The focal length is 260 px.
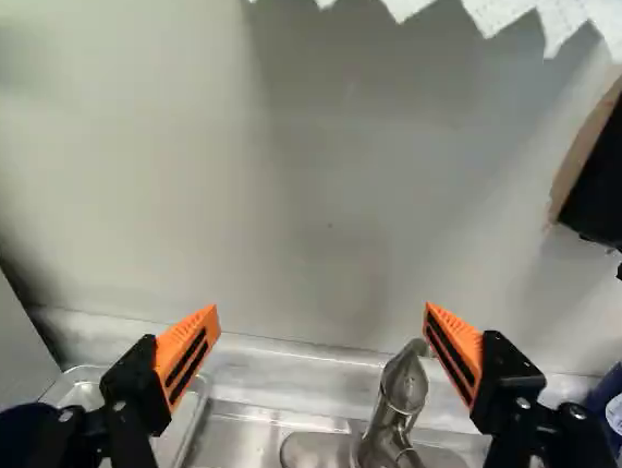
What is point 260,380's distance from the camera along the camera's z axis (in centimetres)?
40.7

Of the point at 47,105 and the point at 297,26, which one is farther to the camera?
the point at 47,105

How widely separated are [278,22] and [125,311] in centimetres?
43.9

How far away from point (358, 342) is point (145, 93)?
1.327 ft

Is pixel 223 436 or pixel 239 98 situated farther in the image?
pixel 223 436

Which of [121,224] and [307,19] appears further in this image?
[121,224]

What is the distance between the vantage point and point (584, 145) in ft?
0.809

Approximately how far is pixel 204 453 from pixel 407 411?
285mm

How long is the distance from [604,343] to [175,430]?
62.9cm

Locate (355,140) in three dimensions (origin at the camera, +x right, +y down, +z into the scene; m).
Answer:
(0.045, -0.093, 0.268)

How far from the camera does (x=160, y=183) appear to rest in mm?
312

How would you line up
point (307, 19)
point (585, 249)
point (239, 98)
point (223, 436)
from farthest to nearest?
point (223, 436) > point (585, 249) > point (239, 98) > point (307, 19)

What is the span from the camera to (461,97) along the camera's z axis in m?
0.242

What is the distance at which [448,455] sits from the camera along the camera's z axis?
0.348 meters

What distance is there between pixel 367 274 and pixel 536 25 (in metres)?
0.280

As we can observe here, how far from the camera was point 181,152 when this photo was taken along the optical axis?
0.962 feet

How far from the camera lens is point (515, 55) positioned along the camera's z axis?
224 mm

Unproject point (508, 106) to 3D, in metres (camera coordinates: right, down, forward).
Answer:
(0.182, -0.117, 0.240)

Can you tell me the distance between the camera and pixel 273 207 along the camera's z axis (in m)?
0.309

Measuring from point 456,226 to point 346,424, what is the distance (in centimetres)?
33.2

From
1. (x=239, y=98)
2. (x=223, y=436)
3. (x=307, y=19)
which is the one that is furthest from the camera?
(x=223, y=436)

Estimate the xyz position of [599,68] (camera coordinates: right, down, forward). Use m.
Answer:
(0.252, -0.145, 0.219)

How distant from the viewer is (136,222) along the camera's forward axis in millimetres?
339
